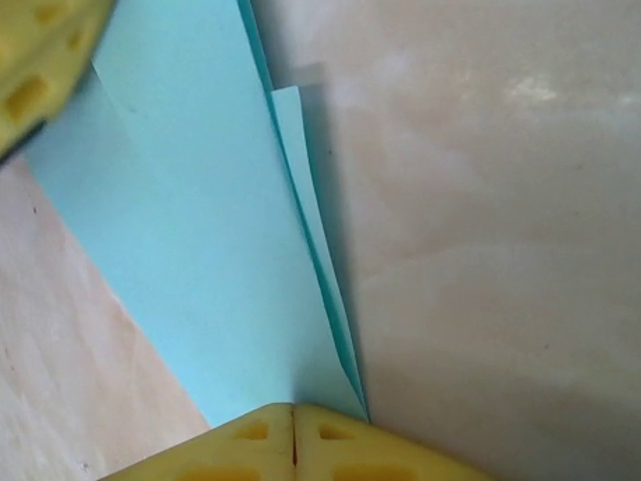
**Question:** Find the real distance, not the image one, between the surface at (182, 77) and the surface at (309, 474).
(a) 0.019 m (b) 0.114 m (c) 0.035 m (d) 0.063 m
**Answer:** d

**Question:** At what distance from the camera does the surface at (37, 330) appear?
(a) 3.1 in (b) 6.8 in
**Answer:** b

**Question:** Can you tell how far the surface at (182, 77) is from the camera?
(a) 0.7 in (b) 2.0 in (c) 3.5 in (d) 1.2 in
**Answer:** c

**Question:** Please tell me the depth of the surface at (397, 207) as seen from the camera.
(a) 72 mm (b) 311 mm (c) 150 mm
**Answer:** a

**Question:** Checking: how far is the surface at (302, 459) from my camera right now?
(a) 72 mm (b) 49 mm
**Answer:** a

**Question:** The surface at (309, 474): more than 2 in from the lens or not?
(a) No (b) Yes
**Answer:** b

